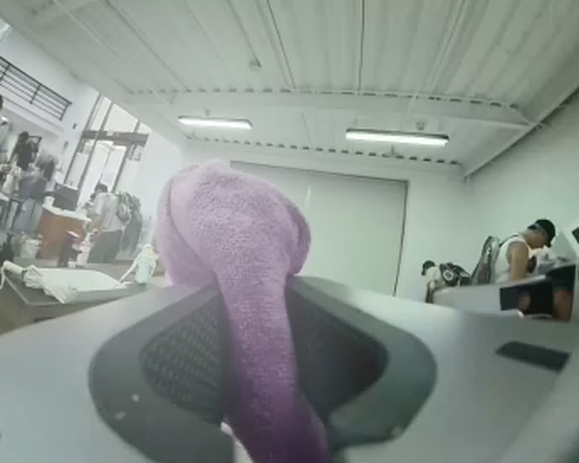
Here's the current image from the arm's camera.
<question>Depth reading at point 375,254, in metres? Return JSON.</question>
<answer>{"answer_m": 4.54}</answer>
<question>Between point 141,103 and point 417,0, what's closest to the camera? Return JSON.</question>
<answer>{"answer": "point 417,0"}</answer>
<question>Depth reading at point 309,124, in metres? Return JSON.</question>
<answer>{"answer_m": 3.58}</answer>
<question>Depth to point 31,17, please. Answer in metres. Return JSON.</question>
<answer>{"answer_m": 1.24}</answer>
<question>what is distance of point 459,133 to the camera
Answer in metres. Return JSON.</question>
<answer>{"answer_m": 3.08}</answer>
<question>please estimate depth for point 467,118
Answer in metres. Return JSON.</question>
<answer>{"answer_m": 2.36}</answer>
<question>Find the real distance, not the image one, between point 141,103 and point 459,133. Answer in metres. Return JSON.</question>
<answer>{"answer_m": 4.77}</answer>
